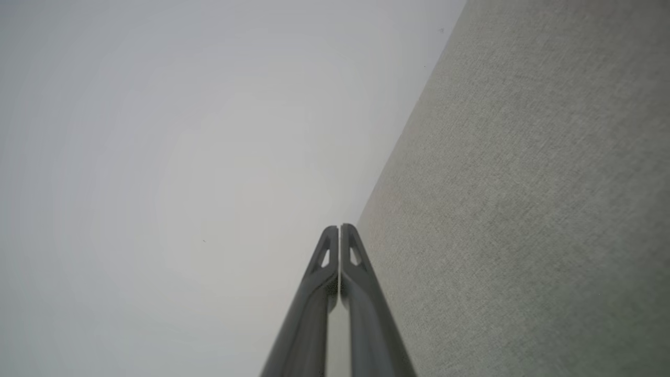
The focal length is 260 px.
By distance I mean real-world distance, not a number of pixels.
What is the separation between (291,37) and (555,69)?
0.445 m

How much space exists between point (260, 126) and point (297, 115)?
82 mm

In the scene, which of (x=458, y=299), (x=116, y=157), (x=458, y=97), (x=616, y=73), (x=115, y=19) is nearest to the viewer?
(x=616, y=73)

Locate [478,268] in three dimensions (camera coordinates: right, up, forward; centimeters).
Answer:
(10.1, -5.7, 17.7)

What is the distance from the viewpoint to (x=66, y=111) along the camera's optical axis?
17.67 inches

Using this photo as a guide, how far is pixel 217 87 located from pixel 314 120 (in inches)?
7.85

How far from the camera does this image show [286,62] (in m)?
0.503

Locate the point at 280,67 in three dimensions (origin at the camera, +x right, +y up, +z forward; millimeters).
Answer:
(-103, 234, 506)

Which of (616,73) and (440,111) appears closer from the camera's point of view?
(616,73)

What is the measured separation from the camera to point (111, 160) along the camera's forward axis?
1.671 feet

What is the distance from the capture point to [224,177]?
1.848ft

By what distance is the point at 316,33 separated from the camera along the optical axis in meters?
0.486

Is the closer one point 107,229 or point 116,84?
point 116,84

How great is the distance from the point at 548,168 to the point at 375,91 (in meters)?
0.443

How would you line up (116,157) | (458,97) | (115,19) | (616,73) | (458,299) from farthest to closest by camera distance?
(116,157), (115,19), (458,97), (458,299), (616,73)

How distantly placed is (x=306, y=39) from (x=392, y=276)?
447 mm

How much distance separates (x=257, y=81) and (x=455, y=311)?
503 mm

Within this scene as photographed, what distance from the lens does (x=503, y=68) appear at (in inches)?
7.98

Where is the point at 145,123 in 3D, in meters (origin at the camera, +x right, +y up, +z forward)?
(-0.358, 0.121, 0.487)

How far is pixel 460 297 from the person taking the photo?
0.186 metres

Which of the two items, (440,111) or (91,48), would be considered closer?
(440,111)

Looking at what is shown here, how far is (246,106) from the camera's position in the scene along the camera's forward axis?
1.735ft

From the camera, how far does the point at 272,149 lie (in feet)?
1.860
